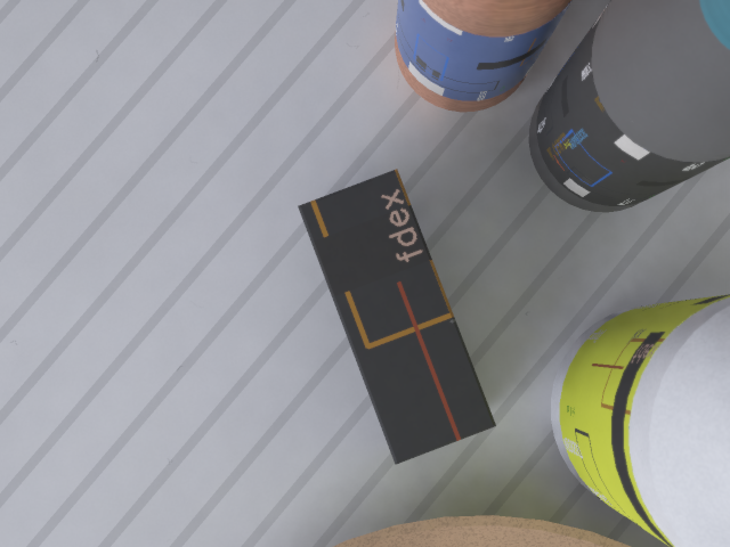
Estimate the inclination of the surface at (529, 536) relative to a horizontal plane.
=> 39°
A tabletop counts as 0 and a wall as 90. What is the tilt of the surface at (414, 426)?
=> 0°
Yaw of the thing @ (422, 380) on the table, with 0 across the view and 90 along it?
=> 69°
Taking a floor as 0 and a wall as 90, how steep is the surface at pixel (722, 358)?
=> 57°
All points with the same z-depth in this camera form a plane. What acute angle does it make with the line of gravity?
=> 86°
